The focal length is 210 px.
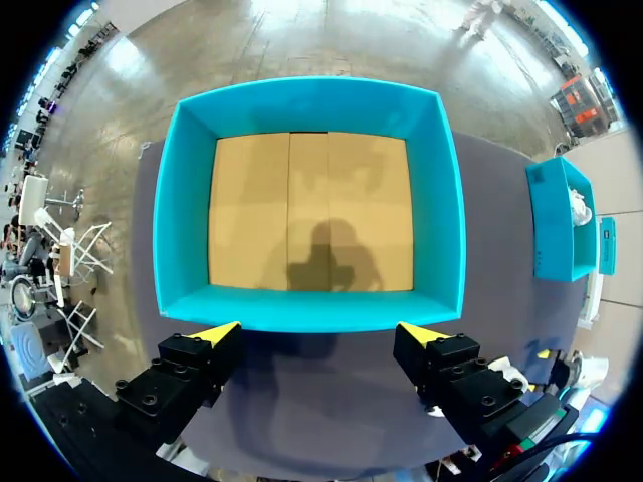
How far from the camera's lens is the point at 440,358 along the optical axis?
61mm

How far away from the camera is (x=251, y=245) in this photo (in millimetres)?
338

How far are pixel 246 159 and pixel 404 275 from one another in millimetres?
340

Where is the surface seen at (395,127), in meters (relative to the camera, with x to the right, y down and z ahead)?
(0.127, -0.201, 0.303)

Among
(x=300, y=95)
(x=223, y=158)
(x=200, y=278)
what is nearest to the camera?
(x=300, y=95)

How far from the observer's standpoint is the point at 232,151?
33.7 cm

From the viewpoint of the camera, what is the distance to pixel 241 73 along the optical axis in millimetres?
1008

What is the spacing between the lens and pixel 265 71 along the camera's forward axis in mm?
1010

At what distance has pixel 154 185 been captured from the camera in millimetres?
342

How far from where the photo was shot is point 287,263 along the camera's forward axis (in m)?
0.34

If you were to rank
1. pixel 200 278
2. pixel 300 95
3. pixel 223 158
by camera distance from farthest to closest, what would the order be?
pixel 223 158
pixel 200 278
pixel 300 95

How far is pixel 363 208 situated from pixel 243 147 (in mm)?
239

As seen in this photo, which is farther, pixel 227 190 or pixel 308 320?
pixel 227 190

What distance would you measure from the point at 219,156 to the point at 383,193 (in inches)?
11.90

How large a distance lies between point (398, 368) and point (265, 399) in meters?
0.27

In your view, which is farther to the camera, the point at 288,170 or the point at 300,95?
the point at 288,170

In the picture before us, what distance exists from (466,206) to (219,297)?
46.8cm

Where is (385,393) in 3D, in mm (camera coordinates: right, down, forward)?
(133, 300, 343)

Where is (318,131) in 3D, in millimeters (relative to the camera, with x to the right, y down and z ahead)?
(-2, -202, 336)

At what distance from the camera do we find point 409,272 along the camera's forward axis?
339 millimetres

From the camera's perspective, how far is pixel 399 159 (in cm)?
33.8

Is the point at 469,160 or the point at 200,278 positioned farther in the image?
the point at 469,160

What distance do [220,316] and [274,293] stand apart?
11.4cm
